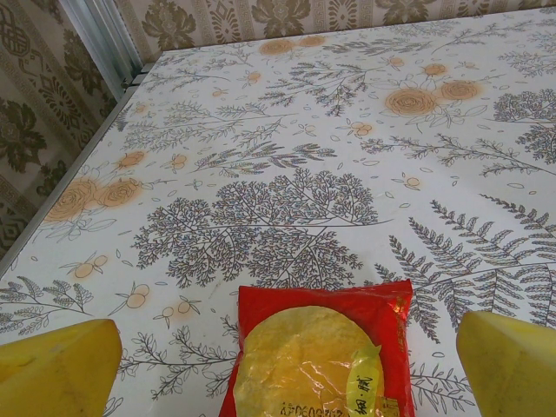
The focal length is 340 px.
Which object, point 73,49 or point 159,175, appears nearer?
point 159,175

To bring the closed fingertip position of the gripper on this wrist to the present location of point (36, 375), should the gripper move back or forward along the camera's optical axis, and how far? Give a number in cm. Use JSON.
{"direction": "back", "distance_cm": 2.9}

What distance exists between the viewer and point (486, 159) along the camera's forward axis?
22.2 centimetres

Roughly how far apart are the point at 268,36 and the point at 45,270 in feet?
1.15

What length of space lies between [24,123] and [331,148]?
29.8 cm

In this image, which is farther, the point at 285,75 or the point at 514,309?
the point at 285,75

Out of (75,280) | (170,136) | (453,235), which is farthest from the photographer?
(170,136)

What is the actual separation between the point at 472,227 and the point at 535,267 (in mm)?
35

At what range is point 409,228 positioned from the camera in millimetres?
195

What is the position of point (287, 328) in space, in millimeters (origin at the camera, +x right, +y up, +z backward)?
(3, -52, -147)

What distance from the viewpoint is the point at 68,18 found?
379 millimetres

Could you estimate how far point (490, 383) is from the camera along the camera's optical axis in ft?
0.26

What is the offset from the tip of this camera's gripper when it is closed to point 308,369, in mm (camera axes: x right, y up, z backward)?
(9, -30, -40)

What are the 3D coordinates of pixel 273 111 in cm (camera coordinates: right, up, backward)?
(-0.7, 8.6, -29.8)

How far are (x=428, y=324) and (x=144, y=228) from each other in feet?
0.59

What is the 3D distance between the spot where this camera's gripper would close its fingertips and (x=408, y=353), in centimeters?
8.6

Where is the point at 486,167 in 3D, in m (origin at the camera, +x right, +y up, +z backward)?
(0.133, 0.027, -0.217)

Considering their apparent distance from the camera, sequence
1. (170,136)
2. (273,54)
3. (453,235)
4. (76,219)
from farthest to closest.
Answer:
(273,54) > (170,136) > (76,219) > (453,235)

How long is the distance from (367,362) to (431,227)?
0.10 metres

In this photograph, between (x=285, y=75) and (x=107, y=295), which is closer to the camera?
(x=107, y=295)

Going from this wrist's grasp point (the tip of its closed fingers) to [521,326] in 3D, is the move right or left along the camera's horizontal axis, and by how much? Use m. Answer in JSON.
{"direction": "right", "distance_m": 0.056}

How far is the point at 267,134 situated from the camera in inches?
10.91

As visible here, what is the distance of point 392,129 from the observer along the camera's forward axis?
257 mm

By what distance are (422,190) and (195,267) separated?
0.486ft

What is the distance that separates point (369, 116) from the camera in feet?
0.89

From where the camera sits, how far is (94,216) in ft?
0.80

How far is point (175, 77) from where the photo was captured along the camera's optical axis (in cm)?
37.4
